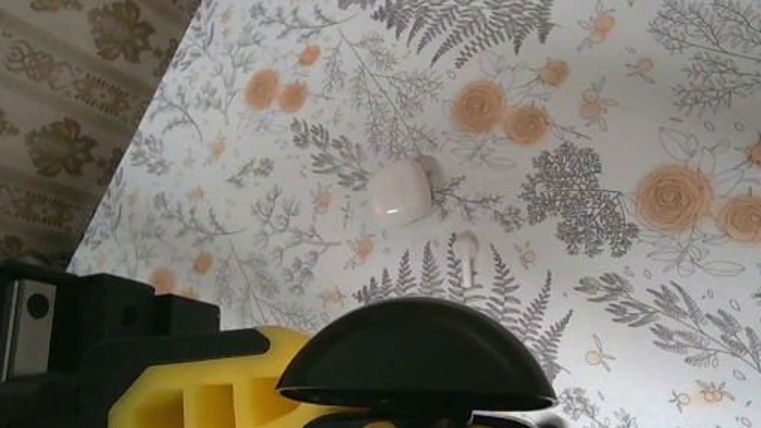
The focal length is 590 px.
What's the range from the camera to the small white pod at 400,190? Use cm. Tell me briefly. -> The depth is 40.6 cm.
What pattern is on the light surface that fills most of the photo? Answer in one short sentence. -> It has a pattern of orange flowers with gray leaves and ferns.
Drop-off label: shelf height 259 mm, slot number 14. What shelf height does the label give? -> 259 mm
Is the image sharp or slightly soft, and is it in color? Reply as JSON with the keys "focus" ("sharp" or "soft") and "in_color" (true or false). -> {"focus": "soft", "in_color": true}
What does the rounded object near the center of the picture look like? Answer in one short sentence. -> It looks like a small, pale, glossy case with rounded corners.
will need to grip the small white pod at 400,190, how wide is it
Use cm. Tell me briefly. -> It measures about 4.5 cm.
